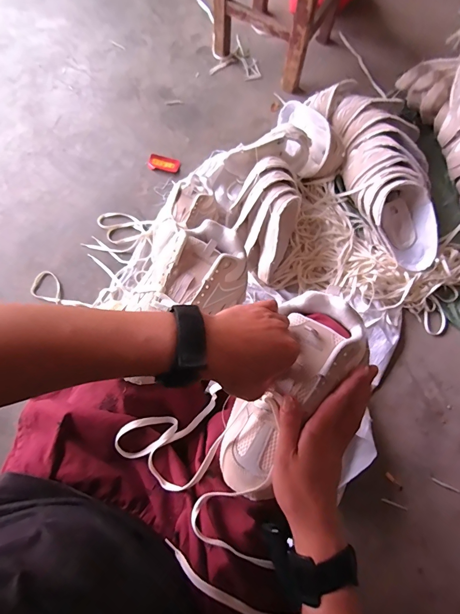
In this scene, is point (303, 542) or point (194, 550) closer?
point (303, 542)

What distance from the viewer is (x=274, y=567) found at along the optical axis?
14.59 inches

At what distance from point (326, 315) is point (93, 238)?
0.758 meters

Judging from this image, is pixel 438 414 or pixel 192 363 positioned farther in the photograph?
pixel 438 414

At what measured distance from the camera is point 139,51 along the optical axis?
1171mm

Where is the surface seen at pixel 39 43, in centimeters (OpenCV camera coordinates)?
(-62.0, -85.9, 114.0)

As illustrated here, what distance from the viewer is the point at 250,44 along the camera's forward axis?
117.4 cm

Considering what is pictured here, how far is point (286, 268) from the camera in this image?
0.956 meters

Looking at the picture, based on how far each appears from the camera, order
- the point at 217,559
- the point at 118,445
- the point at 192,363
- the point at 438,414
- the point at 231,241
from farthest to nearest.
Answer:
the point at 438,414, the point at 231,241, the point at 118,445, the point at 217,559, the point at 192,363

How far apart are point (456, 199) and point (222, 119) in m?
0.748

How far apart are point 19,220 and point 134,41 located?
735 millimetres

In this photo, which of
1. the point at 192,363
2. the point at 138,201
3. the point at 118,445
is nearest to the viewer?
the point at 192,363

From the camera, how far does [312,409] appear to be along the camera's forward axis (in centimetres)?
37.4

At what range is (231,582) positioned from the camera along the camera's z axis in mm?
368

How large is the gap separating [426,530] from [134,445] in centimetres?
78.7

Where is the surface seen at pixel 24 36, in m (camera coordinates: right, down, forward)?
(-0.674, -0.886, 1.146)

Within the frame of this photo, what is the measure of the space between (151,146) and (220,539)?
1030 mm

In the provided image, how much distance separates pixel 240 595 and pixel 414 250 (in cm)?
88.6

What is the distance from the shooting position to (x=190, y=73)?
44.47 inches

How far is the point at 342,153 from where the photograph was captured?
0.976 meters

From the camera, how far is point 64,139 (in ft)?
3.505

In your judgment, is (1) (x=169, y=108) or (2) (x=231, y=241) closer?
(2) (x=231, y=241)

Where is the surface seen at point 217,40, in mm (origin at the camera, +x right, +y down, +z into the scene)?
(-38, -831, 1091)
